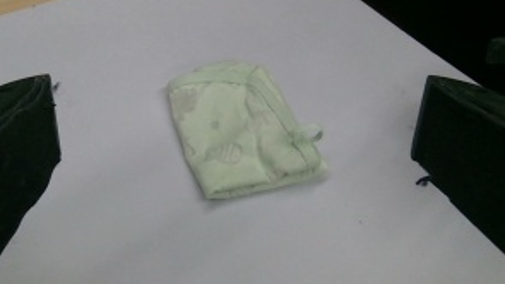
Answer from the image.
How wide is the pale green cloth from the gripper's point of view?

10.5 centimetres

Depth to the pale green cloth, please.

31.5 centimetres

